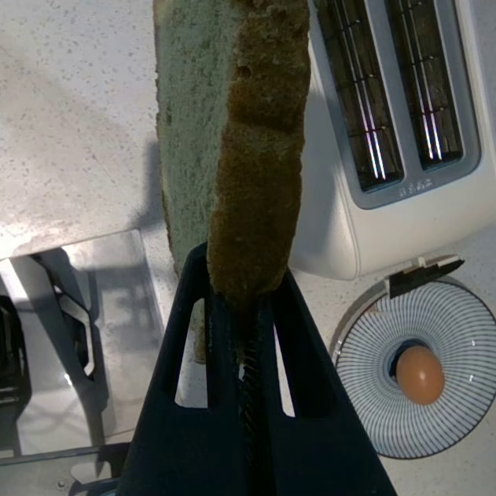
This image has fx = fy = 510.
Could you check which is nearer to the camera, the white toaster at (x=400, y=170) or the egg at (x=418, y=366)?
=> the white toaster
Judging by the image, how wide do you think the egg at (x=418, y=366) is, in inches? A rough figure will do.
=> 2 in
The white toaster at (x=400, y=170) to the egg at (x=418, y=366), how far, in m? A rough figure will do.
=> 0.26 m
